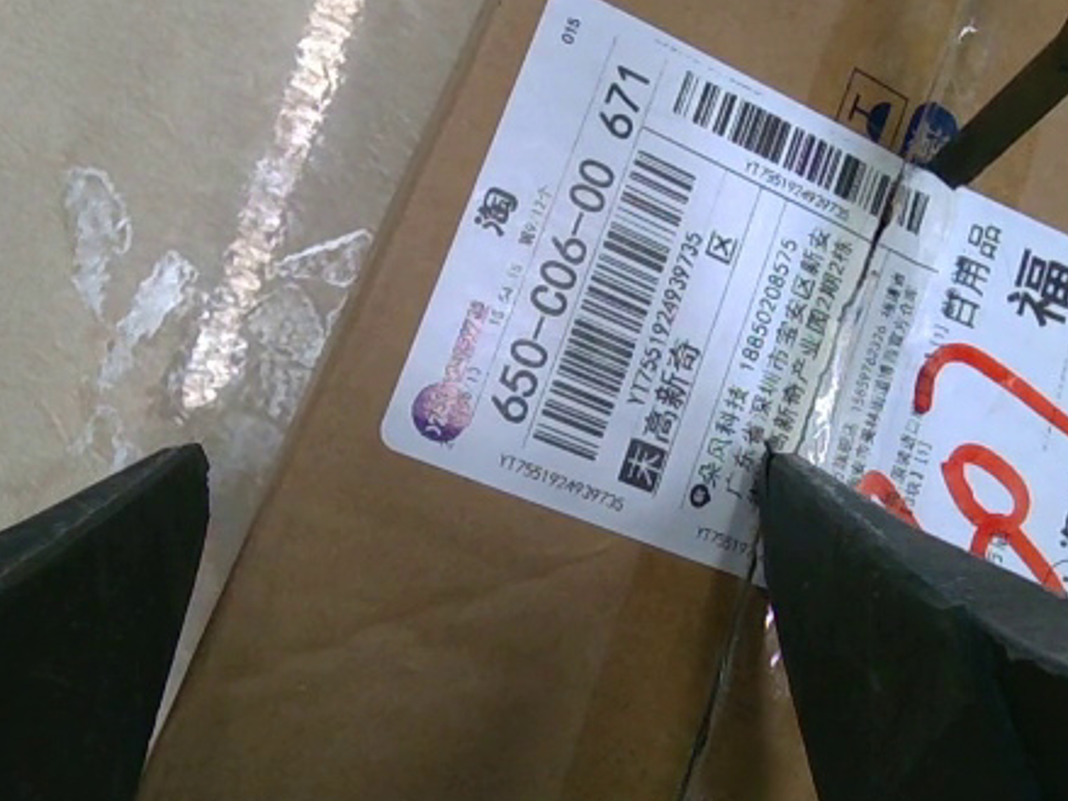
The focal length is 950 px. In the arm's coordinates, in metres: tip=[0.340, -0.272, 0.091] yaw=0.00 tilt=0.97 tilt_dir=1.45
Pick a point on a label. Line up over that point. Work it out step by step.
Label: pixel (787, 334)
Going straight down, the gripper lands at: (479, 473)
Error right in the picture ≈ 0.047 m
Error up in the picture ≈ 0.022 m
Picture right, in the arm's axes = (cos(yaw), sin(yaw)) = (cos(0.00), sin(0.00)) = (1.000, 0.000)
Picture up, in the arm's axes = (-sin(yaw), cos(yaw)) = (0.000, 1.000)
Move = error right × picture right + error up × picture up = 0.047 × (1.000, 0.000) + 0.022 × (0.000, 1.000) = (0.047, 0.022) m
New position = tip + move = (0.340, -0.272) + (0.047, 0.022) = (0.387, -0.250) m
Length of the move = √(0.047² + 0.022²) = 0.052 m
Lined up to begin with (within 0.02 m)? 0.052 ≥ 0.02, so no
